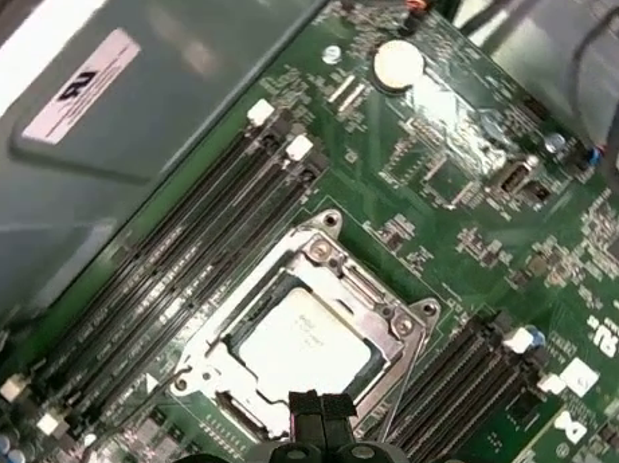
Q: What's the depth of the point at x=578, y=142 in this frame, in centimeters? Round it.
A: 23
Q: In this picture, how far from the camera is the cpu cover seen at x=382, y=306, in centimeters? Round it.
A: 22
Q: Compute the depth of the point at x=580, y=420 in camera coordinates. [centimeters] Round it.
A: 23
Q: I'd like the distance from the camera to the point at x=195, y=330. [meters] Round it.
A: 0.22
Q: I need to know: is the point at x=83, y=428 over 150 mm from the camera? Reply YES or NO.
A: YES
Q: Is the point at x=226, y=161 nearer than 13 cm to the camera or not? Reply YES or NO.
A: NO
